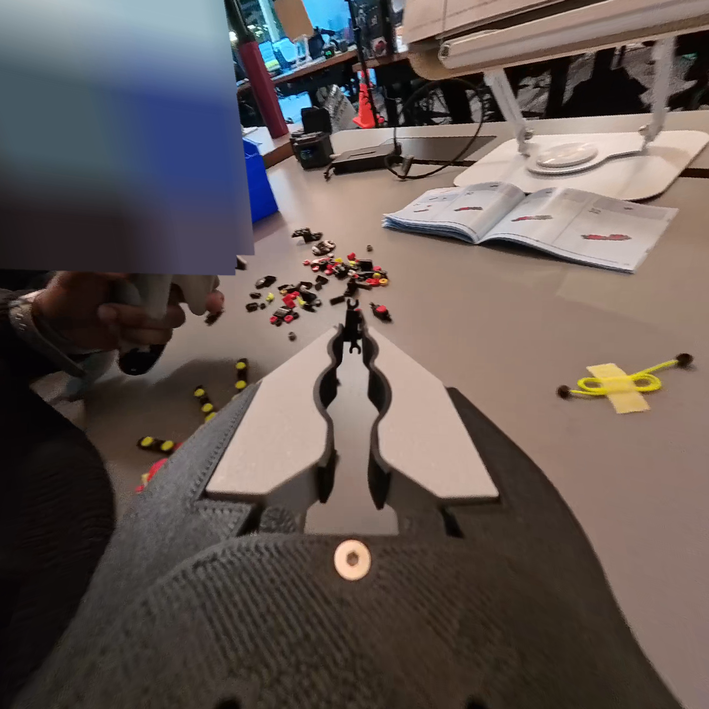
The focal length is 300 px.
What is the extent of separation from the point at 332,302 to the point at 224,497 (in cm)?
26.1

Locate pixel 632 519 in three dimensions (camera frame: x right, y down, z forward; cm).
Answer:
(12.9, 7.7, 13.8)

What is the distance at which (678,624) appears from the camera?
114 millimetres

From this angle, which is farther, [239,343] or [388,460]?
[239,343]

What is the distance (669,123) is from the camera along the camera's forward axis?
36.8 centimetres

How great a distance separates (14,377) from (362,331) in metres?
0.321

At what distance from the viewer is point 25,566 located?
0.171 meters

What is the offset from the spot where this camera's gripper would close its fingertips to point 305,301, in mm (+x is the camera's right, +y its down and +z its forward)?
(-54, -44, 174)

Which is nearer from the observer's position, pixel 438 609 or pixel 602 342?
pixel 438 609

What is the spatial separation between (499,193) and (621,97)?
188.2 cm

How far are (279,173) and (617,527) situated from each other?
0.843 meters

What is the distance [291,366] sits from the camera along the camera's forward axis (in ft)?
0.340

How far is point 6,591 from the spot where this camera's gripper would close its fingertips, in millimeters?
235

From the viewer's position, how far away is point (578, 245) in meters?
0.263

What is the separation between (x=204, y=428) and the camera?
0.079m

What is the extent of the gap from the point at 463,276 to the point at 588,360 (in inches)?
5.11

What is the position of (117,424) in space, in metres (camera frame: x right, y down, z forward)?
(-0.222, 0.066, 0.278)

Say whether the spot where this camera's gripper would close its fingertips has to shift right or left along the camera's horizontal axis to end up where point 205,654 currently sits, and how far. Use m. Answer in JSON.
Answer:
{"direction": "left", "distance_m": 0.020}

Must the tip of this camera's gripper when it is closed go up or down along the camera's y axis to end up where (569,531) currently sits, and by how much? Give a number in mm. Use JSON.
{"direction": "down", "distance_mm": 49}

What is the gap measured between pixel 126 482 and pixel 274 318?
0.187 metres

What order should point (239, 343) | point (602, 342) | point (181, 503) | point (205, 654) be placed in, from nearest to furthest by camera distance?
1. point (205, 654)
2. point (181, 503)
3. point (602, 342)
4. point (239, 343)

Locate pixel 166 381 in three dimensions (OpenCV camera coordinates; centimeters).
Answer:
(-19.0, 2.7, 30.1)

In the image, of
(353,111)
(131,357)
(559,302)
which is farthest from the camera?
(353,111)

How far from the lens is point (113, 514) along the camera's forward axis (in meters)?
0.215

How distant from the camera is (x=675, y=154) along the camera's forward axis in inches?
12.33

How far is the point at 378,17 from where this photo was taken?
5.160 feet

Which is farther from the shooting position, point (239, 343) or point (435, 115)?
point (435, 115)
